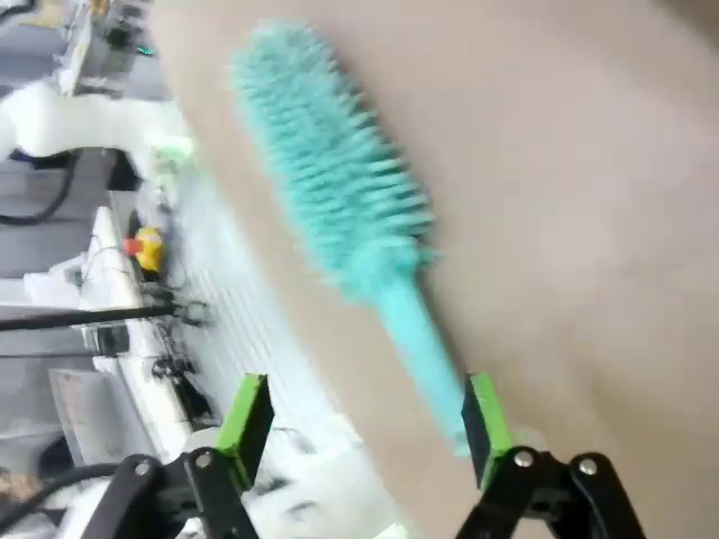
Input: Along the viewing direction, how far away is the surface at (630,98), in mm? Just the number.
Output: 201
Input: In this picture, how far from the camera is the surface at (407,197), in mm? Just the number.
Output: 306
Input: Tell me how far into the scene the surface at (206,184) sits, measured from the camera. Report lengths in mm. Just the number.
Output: 798
